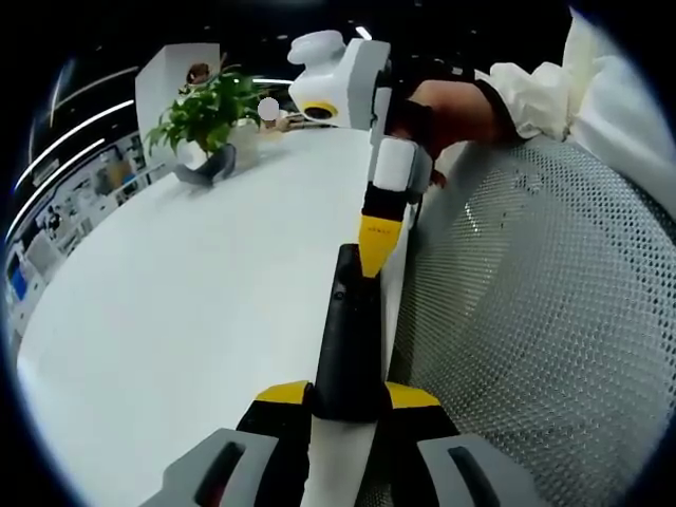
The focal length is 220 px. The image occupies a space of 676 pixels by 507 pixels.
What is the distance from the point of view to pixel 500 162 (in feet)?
0.443

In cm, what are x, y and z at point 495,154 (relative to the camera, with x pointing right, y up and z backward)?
(12.4, 10.0, -14.1)

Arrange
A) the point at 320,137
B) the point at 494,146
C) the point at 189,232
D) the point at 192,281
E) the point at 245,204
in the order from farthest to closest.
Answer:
the point at 320,137, the point at 245,204, the point at 189,232, the point at 192,281, the point at 494,146

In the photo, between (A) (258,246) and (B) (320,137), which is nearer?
(A) (258,246)

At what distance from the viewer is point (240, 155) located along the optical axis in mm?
499

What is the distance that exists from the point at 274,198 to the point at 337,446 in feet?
1.140

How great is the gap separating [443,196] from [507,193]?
0.087 meters

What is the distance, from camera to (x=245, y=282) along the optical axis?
0.195 metres

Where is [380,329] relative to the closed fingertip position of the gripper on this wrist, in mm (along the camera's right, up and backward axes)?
(23, 13, -20)

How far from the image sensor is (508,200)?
12.2 centimetres

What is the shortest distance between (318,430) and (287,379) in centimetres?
3.9

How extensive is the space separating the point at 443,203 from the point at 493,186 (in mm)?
66

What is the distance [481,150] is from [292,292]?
219 mm

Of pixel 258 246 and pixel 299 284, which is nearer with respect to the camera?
pixel 299 284

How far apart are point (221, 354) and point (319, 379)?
0.085 metres

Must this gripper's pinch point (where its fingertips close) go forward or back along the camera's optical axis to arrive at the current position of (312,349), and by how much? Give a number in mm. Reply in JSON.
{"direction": "forward", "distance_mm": 22}

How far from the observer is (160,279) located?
200mm

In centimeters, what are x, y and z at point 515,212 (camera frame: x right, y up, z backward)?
(10.9, 3.9, -11.4)

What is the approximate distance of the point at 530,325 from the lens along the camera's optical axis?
8.2cm

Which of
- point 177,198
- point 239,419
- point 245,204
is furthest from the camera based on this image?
point 177,198

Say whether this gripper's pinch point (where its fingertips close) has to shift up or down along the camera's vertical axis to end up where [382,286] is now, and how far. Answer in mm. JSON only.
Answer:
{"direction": "up", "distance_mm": 38}

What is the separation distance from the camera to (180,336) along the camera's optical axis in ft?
0.482

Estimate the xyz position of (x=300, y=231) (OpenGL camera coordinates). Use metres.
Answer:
(-0.058, 0.048, -0.257)

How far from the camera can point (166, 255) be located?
236mm

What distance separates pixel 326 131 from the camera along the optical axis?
1.010 meters

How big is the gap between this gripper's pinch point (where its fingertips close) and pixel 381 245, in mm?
76

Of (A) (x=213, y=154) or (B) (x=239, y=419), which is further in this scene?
(A) (x=213, y=154)
